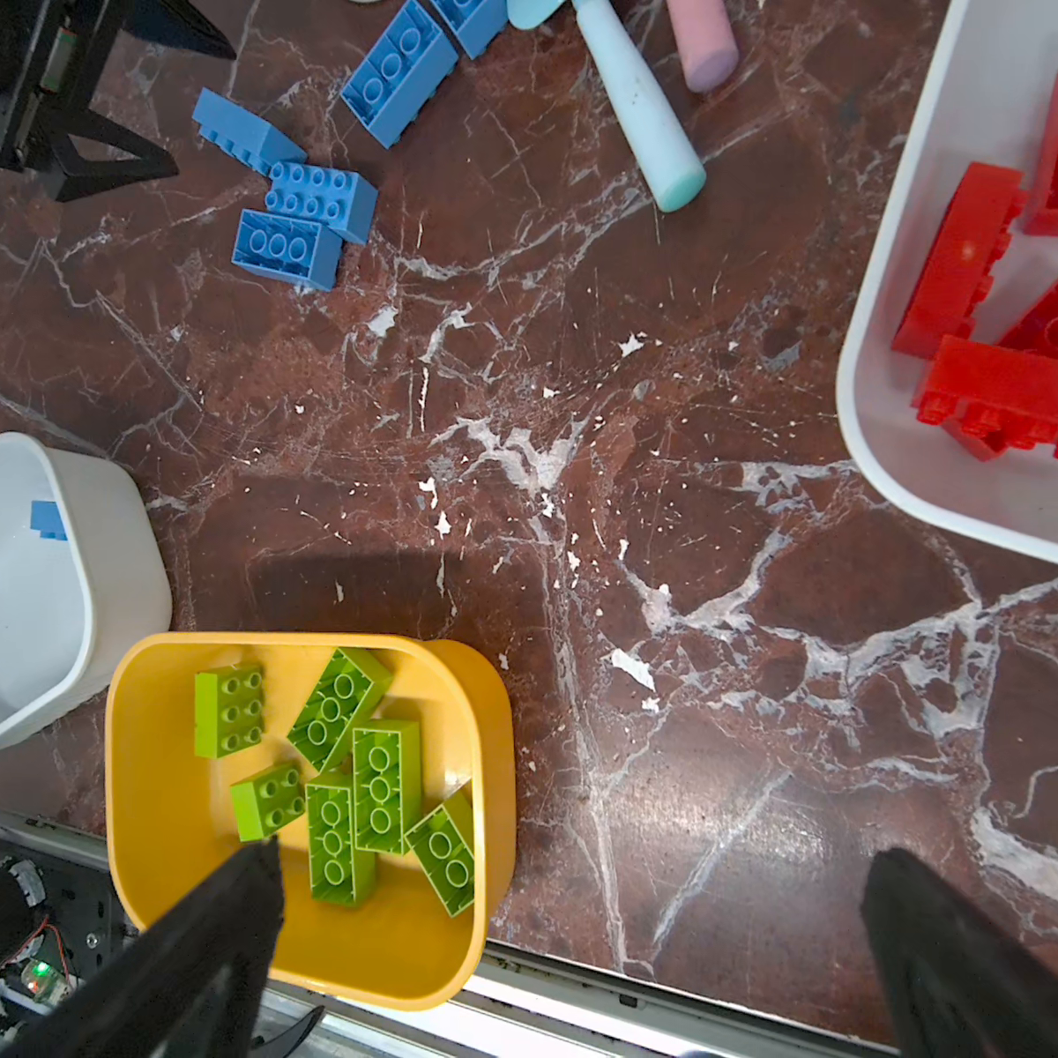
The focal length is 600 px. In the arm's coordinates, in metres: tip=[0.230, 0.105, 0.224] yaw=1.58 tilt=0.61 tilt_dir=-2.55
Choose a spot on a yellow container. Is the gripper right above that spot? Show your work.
Yellow container: at (389, 953)
Where the gripper would land: (711, 653)
Error right in the image ≈ -0.157 m
Error up in the image ≈ -0.145 m
Image right, in the arm's axes = (cos(yaw), sin(yaw)) = (cos(1.58), sin(1.58)) = (-0.009, 1.000)
Image up, in the arm's axes = (-sin(yaw), cos(yaw)) = (-1.000, -0.009)
Move = error right × image right + error up × image up = -0.157 × (-0.009, 1.000) + (-0.145) × (-1.000, -0.009) = (0.146, -0.156) m
New position = tip + move = (0.230, 0.105) + (0.146, -0.156) = (0.376, -0.051) m
Distance to move = √(0.146² + (-0.156)²) = 0.214 m
Lined up (within 0.02 m)? 0.214 ≥ 0.02, so no
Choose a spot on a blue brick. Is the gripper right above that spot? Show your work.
Blue brick: at (413, 56)
Where the gripper would land: (711, 653)
Error right in the image ≈ -0.158 m
Error up in the image ≈ 0.309 m
Image right, in the arm's axes = (cos(yaw), sin(yaw)) = (cos(1.58), sin(1.58)) = (-0.009, 1.000)
Image up, in the arm's axes = (-sin(yaw), cos(yaw)) = (-1.000, -0.009)
Move = error right × image right + error up × image up = -0.158 × (-0.009, 1.000) + 0.309 × (-1.000, -0.009) = (-0.308, -0.161) m
New position = tip + move = (0.230, 0.105) + (-0.308, -0.161) = (-0.078, -0.056) m
Distance to move = √((-0.308)² + (-0.161)²) = 0.348 m
Lined up (within 0.02 m)? 0.348 ≥ 0.02, so no
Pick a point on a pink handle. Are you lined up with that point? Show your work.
Pink handle: at (706, 46)
Where the gripper would land: (711, 653)
Error right in the image ≈ 0.003 m
Error up in the image ≈ 0.268 m
Image right, in the arm's axes = (cos(yaw), sin(yaw)) = (cos(1.58), sin(1.58)) = (-0.009, 1.000)
Image up, in the arm's axes = (-sin(yaw), cos(yaw)) = (-1.000, -0.009)
Move = error right × image right + error up × image up = 0.003 × (-0.009, 1.000) + 0.268 × (-1.000, -0.009) = (-0.268, 0.001) m
New position = tip + move = (0.230, 0.105) + (-0.268, 0.001) = (-0.038, 0.106) m
Distance to move = √((-0.268)² + 0.001²) = 0.268 m
Lined up (within 0.02 m)? 0.268 ≥ 0.02, so no
